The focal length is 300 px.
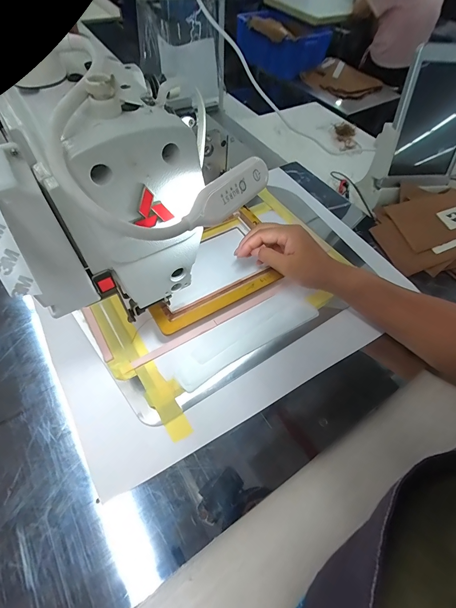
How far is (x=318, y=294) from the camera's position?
0.429 metres

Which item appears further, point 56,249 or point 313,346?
point 313,346

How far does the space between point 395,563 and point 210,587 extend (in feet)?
0.558

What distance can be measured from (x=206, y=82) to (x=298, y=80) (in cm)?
119.7

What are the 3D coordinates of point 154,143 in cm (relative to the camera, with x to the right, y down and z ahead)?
(-4.9, -10.7, 19.9)

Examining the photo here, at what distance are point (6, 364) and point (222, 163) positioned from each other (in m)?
0.441

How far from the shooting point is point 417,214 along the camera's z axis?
50.5cm

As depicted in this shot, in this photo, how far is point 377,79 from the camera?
198.4cm

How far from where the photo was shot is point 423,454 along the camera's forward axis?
34.1 cm

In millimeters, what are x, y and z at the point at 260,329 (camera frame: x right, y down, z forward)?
(44, 34, 402)

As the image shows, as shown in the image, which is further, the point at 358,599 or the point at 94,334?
the point at 94,334

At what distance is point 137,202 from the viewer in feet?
0.714

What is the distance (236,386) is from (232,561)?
0.162 m

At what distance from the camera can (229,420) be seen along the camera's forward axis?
1.123ft

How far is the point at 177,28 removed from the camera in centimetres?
85.3

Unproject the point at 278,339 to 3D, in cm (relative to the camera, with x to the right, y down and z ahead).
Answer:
(6.7, 4.7, 39.5)

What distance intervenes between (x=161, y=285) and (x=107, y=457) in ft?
0.614

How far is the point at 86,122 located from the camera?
0.191m

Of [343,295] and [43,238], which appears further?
[343,295]

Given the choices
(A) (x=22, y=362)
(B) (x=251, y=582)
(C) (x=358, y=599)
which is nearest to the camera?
(C) (x=358, y=599)

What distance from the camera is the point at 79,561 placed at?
0.267 m

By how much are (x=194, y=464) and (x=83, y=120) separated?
0.316 meters

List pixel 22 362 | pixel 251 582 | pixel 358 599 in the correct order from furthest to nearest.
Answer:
pixel 22 362 > pixel 251 582 > pixel 358 599
